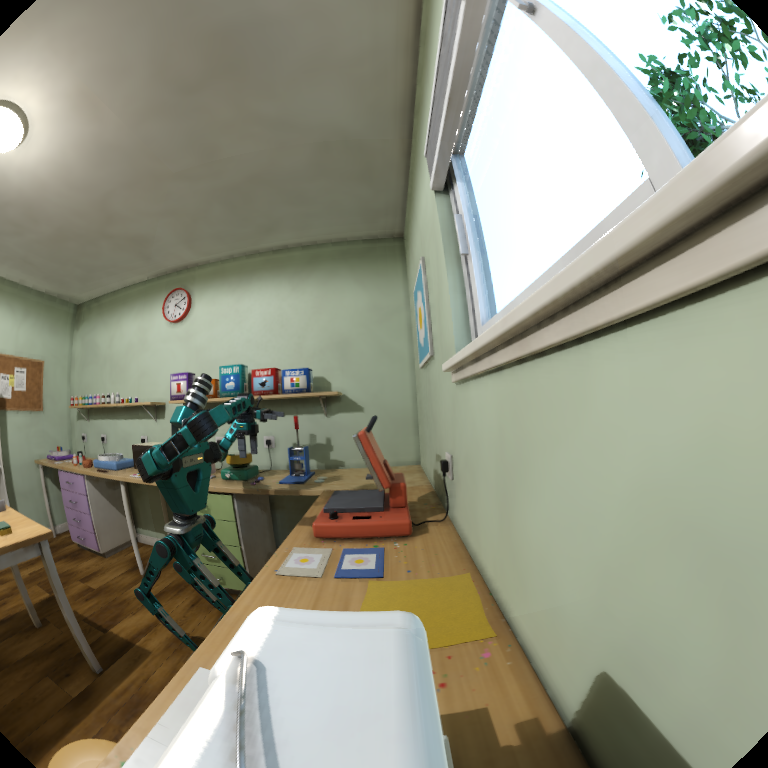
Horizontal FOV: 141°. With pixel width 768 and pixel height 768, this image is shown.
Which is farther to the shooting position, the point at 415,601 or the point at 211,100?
the point at 211,100

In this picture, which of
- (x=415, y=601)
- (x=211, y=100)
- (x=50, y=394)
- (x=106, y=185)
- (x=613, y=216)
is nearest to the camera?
(x=613, y=216)

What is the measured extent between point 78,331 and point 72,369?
1.362ft

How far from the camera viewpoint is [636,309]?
0.17m

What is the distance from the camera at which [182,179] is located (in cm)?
118.1

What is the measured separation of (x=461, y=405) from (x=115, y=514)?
9.549ft

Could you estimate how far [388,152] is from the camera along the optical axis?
127.1cm

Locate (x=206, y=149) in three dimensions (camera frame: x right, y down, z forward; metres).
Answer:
(-0.854, -1.128, 1.029)

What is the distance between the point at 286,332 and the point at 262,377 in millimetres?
386

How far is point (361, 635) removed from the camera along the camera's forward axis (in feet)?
0.42

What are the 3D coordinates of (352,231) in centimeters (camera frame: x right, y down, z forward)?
(-22.6, -109.4, 205.0)

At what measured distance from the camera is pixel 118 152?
80.7cm

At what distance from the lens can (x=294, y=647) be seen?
11.4 cm

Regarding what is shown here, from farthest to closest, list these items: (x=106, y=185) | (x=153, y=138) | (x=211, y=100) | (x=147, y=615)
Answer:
(x=147, y=615)
(x=106, y=185)
(x=153, y=138)
(x=211, y=100)

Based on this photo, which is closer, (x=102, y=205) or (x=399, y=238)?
(x=102, y=205)

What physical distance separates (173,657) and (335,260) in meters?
2.68

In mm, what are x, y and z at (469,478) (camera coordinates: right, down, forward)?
(218, 240, 750)

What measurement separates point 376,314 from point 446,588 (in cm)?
182.7

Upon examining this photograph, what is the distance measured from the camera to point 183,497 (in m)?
0.98

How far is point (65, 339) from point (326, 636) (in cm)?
394.5

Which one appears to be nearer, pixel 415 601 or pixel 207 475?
pixel 415 601

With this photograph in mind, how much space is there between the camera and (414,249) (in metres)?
1.59

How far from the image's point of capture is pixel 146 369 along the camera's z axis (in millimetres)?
2136
